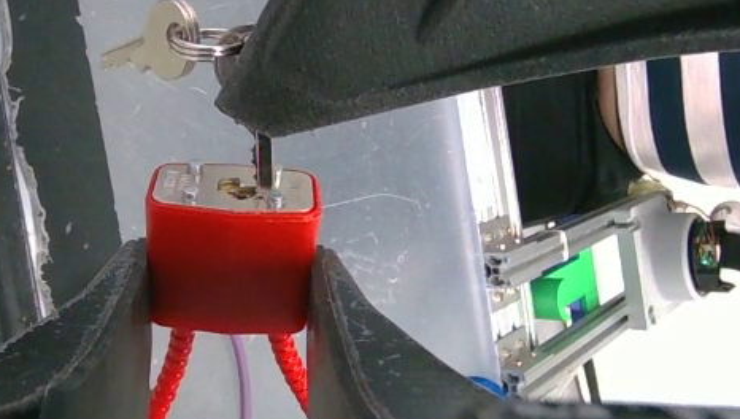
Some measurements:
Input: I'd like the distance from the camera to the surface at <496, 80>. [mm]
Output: 108
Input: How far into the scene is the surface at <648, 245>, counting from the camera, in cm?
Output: 89.2
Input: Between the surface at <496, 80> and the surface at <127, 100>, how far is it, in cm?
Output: 34.4
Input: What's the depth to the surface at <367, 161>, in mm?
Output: 575
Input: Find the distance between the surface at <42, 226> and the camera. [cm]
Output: 36.0
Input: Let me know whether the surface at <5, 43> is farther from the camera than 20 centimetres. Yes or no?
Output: yes
